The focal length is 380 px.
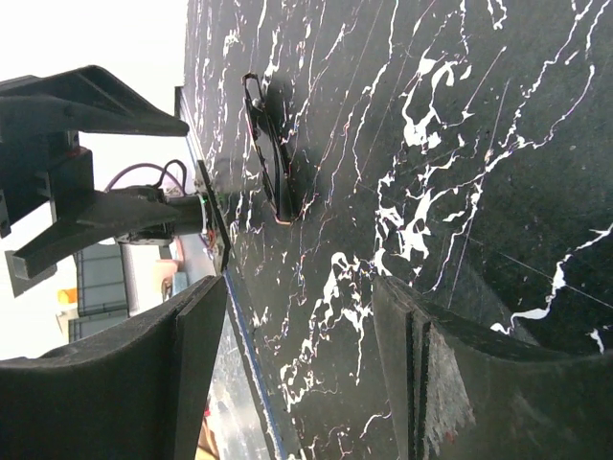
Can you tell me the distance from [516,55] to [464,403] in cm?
12.0

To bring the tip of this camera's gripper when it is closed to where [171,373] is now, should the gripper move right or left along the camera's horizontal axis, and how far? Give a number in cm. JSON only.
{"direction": "left", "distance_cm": 2.6}

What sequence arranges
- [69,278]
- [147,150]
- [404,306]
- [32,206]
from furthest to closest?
[69,278]
[147,150]
[32,206]
[404,306]

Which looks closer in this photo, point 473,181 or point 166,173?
point 473,181

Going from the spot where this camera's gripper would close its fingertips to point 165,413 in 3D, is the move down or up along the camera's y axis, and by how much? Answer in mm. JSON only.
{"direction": "down", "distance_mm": 26}

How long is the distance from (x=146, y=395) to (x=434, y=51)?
17.0 cm

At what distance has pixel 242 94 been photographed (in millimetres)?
406

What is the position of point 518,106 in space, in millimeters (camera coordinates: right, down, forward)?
(76, -45, 134)

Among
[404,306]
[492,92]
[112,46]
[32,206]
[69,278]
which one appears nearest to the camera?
[404,306]

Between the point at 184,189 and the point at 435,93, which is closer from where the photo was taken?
the point at 435,93

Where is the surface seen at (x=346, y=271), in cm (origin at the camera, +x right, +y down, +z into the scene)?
(2.6, 2.6, 25.4)

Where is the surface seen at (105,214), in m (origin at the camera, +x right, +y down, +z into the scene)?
(-0.163, -0.016, 0.303)

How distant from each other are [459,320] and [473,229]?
0.076m

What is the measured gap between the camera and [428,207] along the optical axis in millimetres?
179

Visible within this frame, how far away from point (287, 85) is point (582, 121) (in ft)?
0.749

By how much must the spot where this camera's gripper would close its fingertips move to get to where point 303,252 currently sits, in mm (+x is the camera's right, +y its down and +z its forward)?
(5, -1, 163)

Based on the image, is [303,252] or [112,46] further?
[112,46]

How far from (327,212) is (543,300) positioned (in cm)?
15.8

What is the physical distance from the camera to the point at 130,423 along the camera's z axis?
0.237 feet

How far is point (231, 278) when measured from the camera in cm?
54.9

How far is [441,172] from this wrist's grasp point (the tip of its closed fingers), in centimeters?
8.4

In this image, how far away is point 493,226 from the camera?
5.85 inches

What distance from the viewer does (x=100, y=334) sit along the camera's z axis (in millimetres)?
89

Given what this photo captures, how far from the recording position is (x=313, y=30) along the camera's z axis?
25.7 cm

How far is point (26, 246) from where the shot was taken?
0.256 meters

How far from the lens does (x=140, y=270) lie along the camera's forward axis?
2641 millimetres

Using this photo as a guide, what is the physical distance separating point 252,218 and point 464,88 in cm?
30.1
